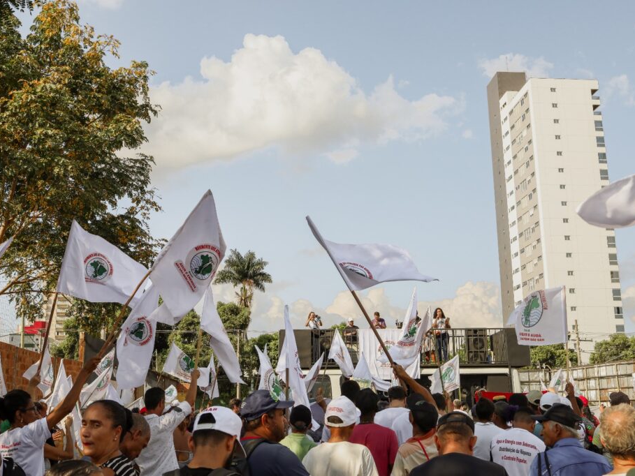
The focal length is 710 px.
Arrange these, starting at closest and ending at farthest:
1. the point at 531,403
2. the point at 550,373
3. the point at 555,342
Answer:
the point at 531,403 → the point at 555,342 → the point at 550,373

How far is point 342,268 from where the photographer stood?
7.42 meters

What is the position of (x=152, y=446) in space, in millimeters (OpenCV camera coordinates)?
(-1323, 1673, 5675)

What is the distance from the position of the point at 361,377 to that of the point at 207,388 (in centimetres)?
361

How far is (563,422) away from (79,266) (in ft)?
18.5

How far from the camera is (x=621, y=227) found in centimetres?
399

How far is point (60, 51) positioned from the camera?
17.8 meters

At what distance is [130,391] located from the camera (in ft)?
44.9

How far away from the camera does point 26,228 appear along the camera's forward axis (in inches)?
700

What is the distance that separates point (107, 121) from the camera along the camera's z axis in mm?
18402

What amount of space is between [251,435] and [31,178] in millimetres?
13726

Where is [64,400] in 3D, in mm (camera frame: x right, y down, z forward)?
(-1670, 1073, 4663)

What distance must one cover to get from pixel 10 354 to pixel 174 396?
276 inches

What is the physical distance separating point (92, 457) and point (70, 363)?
21.5 m

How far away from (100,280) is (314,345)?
1982 centimetres

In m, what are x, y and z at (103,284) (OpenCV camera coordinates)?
(-2.51, 0.54, 8.27)

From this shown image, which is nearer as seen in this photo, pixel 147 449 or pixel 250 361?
pixel 147 449

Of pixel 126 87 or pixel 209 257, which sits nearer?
pixel 209 257

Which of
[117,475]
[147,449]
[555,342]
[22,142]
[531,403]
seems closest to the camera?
[117,475]

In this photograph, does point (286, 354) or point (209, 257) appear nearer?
point (209, 257)

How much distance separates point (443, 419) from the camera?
15.2ft

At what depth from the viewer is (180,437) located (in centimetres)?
722

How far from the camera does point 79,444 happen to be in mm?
9376
